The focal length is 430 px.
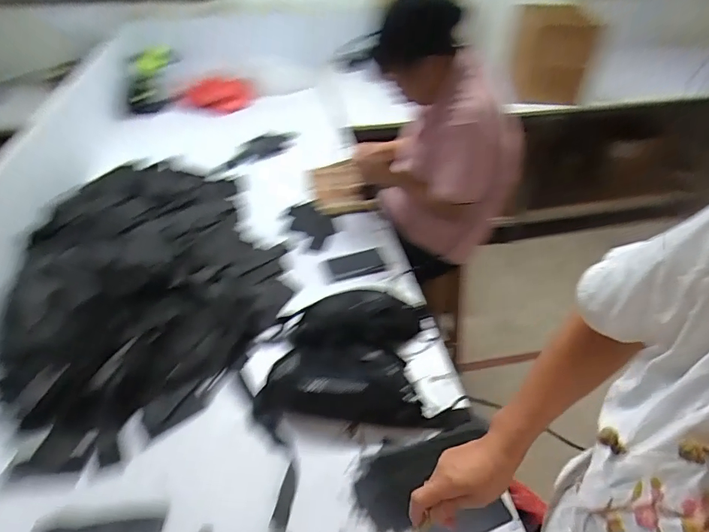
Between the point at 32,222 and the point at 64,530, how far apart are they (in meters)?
0.698

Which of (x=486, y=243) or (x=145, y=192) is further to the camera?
(x=486, y=243)

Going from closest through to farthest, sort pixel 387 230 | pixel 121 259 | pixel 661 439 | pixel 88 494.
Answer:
pixel 661 439
pixel 88 494
pixel 121 259
pixel 387 230

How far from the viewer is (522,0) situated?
1617mm

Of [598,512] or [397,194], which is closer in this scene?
[598,512]

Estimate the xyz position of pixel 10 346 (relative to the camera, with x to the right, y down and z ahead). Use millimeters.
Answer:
(-653, 152, 823)

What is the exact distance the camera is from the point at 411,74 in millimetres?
1111

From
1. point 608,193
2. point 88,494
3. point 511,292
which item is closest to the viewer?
point 88,494

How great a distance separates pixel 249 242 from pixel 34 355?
0.541 m

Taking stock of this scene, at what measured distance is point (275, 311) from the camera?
0.973m

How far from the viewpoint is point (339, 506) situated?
664 mm

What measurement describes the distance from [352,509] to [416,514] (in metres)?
0.204

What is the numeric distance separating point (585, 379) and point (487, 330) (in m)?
1.594

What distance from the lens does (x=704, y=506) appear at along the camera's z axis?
0.218 metres

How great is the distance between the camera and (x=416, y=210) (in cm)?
117.9

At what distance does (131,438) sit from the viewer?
724 millimetres

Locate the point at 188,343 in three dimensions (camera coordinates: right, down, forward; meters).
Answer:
(-0.323, 0.151, 0.841)

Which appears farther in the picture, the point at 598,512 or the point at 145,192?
the point at 145,192

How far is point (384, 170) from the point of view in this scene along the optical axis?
132.8 centimetres

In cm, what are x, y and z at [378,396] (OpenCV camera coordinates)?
(4.4, 23.3, 77.6)

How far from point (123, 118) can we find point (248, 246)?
1.136m

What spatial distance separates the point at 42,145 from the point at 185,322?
1.474 meters

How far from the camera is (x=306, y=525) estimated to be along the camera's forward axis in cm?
63.6
